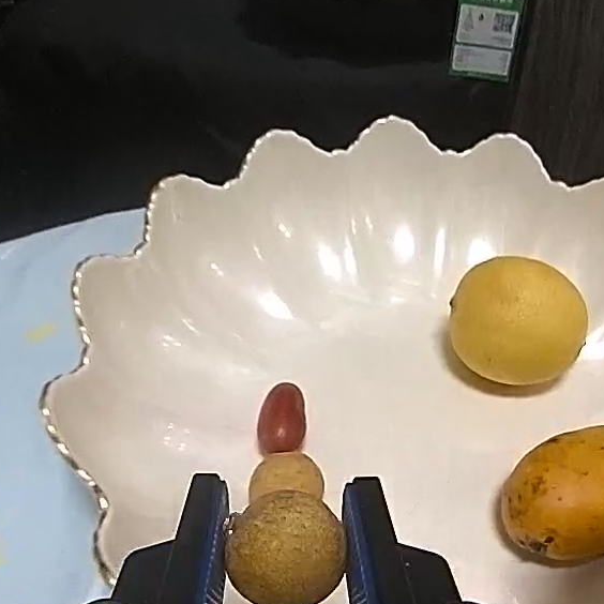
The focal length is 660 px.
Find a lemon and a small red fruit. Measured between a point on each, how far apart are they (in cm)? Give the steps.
Lemon: at (518, 321), depth ≈ 25.3 cm
Small red fruit: at (283, 417), depth ≈ 25.4 cm
Offset in the image plane ≈ 10.2 cm
Depth offset = 25.4 - 25.3 = 0.1 cm
Distance = √(offset in the image plane² + depth offset²) = √(10.2² + 0.1²) = 10.2 cm
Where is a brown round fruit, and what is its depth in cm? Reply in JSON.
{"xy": [286, 553], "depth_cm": 10.4}
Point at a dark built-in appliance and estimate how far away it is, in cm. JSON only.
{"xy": [164, 51], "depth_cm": 43.1}
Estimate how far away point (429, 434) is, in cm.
26.9
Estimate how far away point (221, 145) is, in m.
0.487
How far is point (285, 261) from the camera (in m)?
0.311
